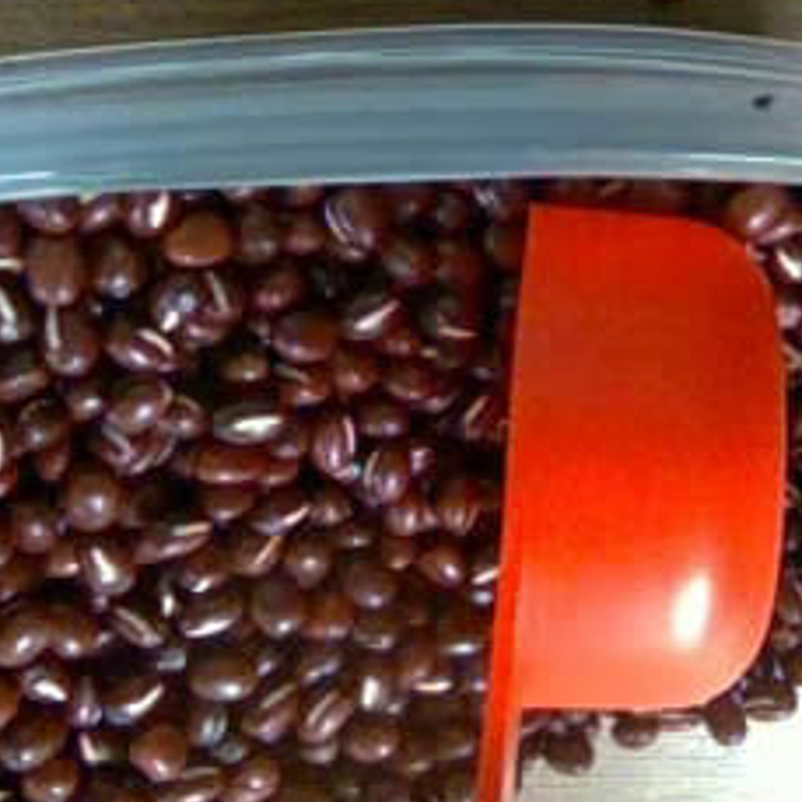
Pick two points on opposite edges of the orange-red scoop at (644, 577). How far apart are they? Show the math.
Physical span: about 2.8 cm
Edges: (500, 564), (775, 590)
Span in pixels = sqrt((775 - 500)^2 + (590 - 564)^2) = 276 px
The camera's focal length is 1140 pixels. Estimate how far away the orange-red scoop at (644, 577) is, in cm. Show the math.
Distance = focal length * physical span / span in pixels = 1140 * 2.8 / 276 = 11.6 cm
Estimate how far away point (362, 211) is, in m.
0.12
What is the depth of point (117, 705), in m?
0.13
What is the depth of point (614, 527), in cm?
11.3
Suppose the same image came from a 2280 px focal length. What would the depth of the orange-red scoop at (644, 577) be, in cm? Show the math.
Distance = focal length * physical span / span in pixels = 2280 * 2.8 / 276 = 23.1 cm
